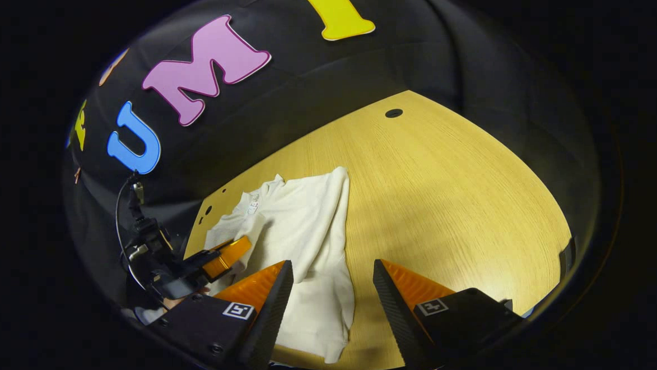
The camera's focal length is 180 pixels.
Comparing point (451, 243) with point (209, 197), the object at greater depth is point (209, 197).
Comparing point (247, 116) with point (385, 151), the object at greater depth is point (247, 116).
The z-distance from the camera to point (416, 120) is 43 centimeters.
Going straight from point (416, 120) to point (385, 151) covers 16 centimeters.
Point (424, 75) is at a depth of 47 centimeters.
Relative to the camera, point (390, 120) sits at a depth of 48 centimeters.
